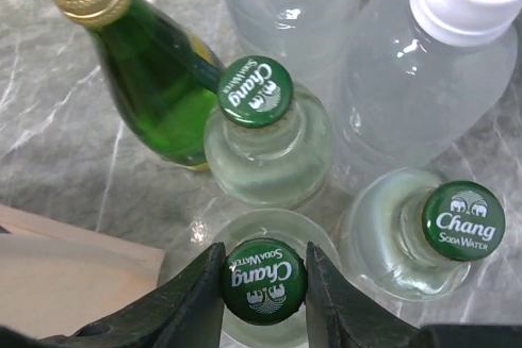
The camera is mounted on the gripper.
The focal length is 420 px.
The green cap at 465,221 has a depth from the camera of 13.4 centimeters.
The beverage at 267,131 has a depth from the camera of 14.9 centimeters.
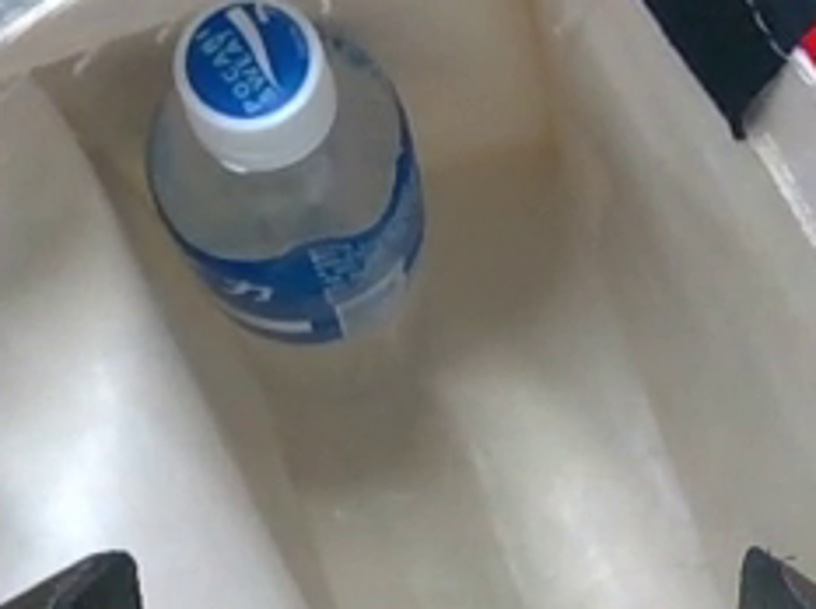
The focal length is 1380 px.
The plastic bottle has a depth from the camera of 29.3 centimeters.
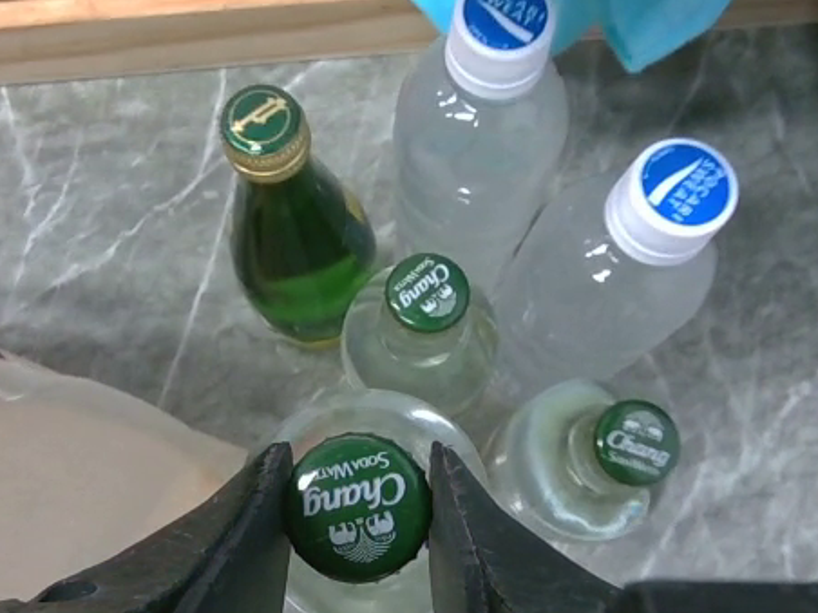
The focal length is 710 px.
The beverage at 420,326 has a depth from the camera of 22.5 centimeters.
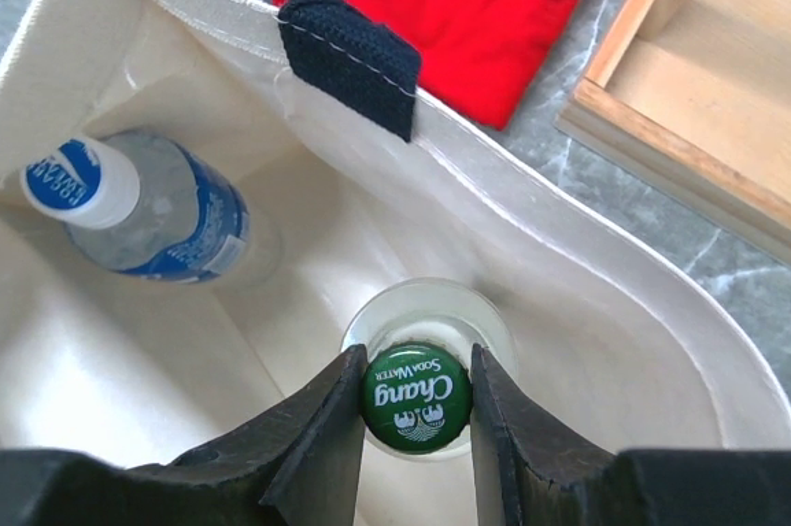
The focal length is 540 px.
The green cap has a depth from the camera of 11.6 centimeters.
